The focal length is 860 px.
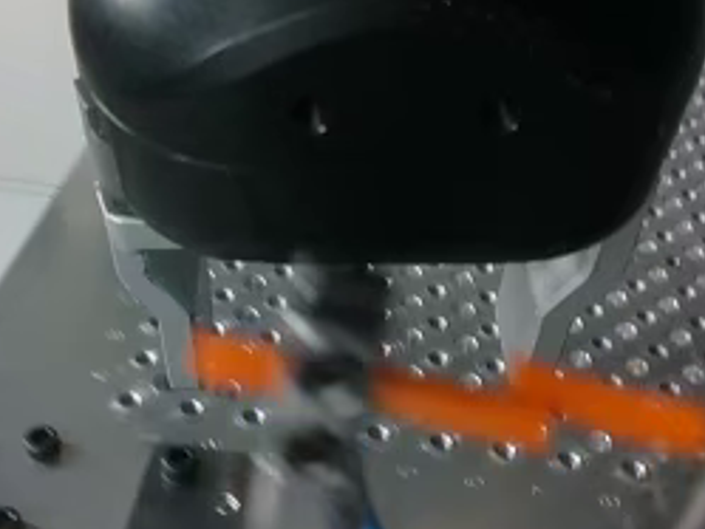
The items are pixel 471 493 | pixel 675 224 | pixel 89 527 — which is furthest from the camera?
pixel 675 224

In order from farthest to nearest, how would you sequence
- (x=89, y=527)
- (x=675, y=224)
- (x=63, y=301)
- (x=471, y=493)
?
(x=675, y=224) > (x=63, y=301) > (x=471, y=493) > (x=89, y=527)

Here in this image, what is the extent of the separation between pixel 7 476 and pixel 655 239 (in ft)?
0.92

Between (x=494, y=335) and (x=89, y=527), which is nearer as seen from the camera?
(x=89, y=527)

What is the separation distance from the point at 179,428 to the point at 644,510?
140 mm

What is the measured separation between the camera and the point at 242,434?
25.9 centimetres

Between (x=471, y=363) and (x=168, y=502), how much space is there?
4.78 inches

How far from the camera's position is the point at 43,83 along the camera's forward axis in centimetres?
141.9

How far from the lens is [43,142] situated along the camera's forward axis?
148.8cm

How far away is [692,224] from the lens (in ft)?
1.30

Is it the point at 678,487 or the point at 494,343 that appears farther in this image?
the point at 494,343

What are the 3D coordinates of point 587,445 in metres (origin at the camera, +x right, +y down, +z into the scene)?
(0.074, 0.058, 0.277)

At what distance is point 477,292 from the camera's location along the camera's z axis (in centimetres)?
33.8

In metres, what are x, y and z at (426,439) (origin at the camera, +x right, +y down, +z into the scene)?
(0.023, 0.055, 0.270)

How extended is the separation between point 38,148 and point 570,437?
1.39m

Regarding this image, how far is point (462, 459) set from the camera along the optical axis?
0.871 ft

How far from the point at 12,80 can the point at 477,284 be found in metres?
1.28

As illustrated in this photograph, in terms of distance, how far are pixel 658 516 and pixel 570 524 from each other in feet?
0.09

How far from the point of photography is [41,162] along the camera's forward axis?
1.51 m

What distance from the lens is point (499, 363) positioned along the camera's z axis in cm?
30.4

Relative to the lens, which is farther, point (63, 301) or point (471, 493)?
point (63, 301)

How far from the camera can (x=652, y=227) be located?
390 millimetres

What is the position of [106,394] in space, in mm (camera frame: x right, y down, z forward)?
(-78, 41, 266)
